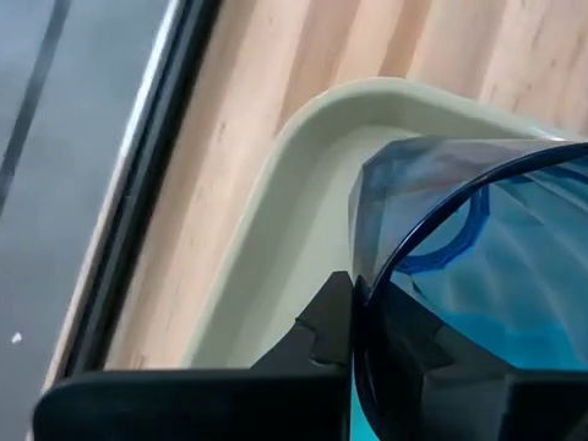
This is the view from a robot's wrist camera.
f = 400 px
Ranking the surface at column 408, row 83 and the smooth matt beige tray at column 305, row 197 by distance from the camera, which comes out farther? The smooth matt beige tray at column 305, row 197
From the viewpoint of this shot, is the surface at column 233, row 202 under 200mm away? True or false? False
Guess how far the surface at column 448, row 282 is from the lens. 132mm
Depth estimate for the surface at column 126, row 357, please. 277mm
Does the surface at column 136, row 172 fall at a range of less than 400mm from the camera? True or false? True
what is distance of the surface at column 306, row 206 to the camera 245mm
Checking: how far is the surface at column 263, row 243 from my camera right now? 249mm
